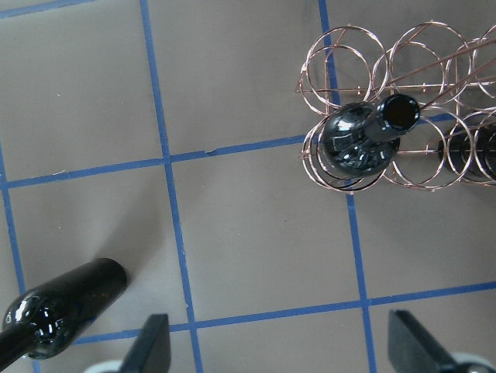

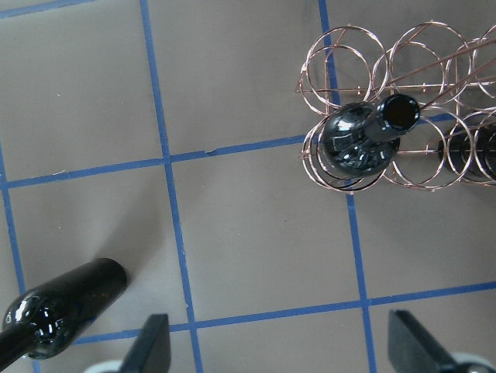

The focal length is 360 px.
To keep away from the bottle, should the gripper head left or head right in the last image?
Right
